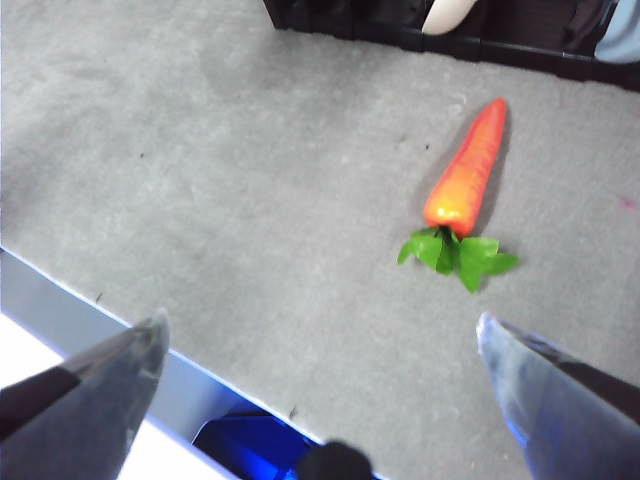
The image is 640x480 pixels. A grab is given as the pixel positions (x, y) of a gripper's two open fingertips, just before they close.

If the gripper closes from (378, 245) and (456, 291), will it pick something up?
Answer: No

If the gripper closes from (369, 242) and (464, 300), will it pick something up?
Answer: No

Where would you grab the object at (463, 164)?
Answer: [[434, 174], [501, 198]]

